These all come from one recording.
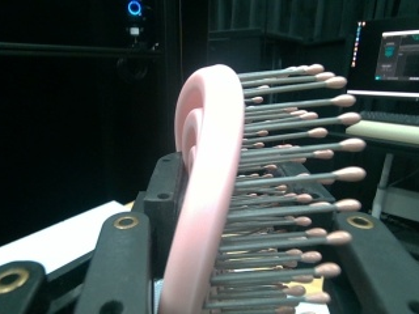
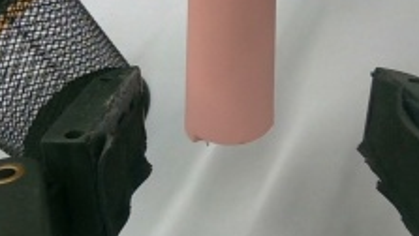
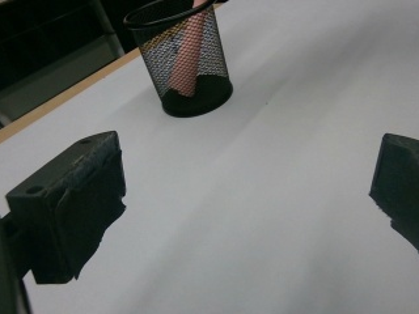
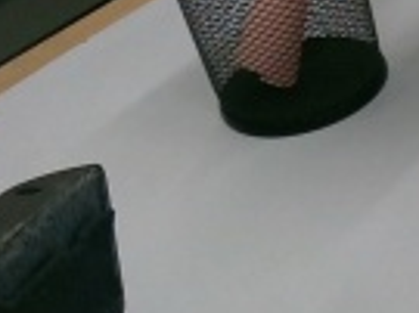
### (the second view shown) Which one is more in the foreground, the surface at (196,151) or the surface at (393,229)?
surface at (393,229)

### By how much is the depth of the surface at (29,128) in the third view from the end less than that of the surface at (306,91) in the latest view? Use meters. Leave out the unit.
0.11

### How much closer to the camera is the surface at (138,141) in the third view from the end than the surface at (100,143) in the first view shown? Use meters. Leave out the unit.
1.24

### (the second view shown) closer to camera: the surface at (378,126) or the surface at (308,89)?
surface at (378,126)

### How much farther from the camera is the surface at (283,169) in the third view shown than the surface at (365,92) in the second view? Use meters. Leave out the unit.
0.03

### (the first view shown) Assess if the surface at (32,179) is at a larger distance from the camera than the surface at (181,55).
No.

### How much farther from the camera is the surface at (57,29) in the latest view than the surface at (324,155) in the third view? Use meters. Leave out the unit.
1.76

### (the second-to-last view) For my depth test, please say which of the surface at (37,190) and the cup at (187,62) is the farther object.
cup at (187,62)

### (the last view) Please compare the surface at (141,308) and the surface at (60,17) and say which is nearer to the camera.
surface at (141,308)

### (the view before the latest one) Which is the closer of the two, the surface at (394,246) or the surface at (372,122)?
surface at (394,246)

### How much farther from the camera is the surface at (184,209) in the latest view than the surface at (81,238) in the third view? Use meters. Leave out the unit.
0.21

